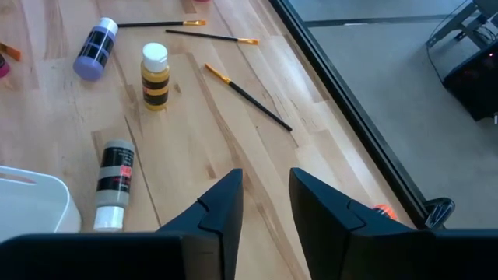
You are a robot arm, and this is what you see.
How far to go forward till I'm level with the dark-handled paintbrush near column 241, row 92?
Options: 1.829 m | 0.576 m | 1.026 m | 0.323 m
0.323 m
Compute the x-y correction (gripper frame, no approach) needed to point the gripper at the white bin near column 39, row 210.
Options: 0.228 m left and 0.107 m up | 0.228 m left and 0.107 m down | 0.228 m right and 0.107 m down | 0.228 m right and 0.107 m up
0.228 m left and 0.107 m down
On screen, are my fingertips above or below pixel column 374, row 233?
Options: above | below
above
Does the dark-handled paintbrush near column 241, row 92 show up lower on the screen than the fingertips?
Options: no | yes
no
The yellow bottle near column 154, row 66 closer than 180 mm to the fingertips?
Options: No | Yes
No
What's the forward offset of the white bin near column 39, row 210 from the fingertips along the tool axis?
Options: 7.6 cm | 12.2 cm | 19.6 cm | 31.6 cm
12.2 cm
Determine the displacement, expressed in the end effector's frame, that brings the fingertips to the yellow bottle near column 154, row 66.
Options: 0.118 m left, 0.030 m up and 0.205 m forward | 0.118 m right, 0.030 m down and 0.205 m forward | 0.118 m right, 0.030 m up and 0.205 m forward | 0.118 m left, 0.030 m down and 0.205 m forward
0.118 m left, 0.030 m up and 0.205 m forward
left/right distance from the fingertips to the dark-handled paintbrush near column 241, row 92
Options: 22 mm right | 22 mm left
22 mm left
